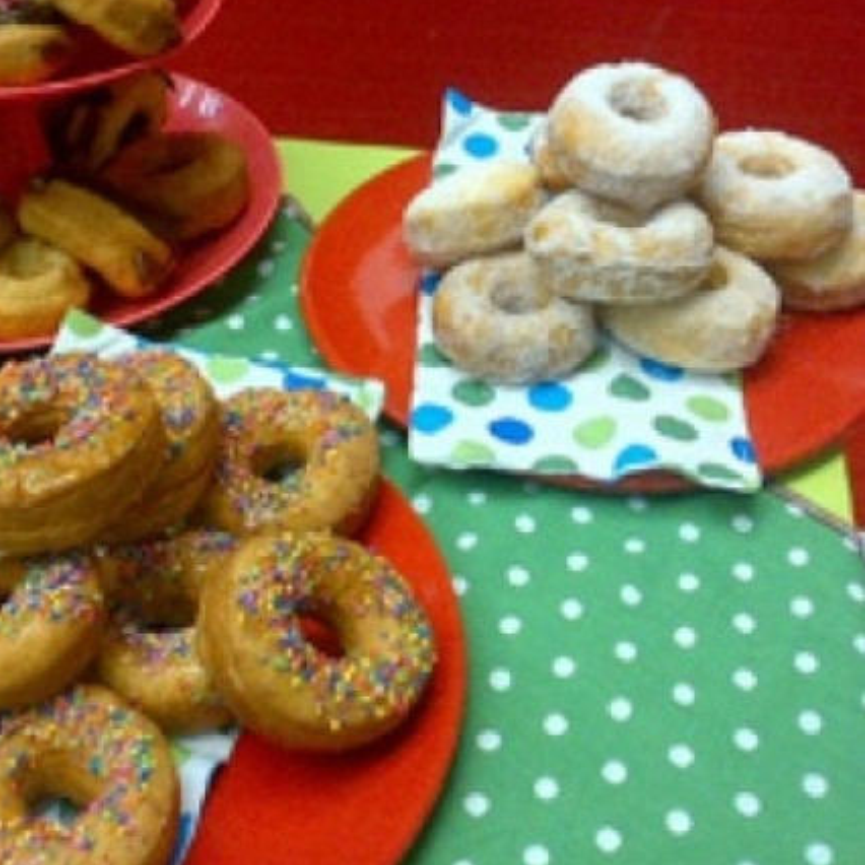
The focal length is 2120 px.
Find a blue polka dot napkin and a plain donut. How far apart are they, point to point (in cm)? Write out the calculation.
Blue polka dot napkin: pixel (579, 403), depth ≈ 92.4 cm
Plain donut: pixel (620, 248), depth ≈ 90.5 cm
Gap across the image ≈ 6.8 cm
Depth gap = 92.4 − 90.5 = 1.9 cm
Total distance = √(gap across the image² + depth gap²) = √(6.8² + 1.9²) = 7.1 cm
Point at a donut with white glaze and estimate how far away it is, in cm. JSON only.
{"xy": [508, 321], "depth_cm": 92.6}
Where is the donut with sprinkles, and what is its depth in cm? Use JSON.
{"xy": [43, 453], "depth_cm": 78.9}
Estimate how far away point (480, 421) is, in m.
0.92
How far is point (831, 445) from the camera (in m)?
0.92
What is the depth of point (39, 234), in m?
0.96
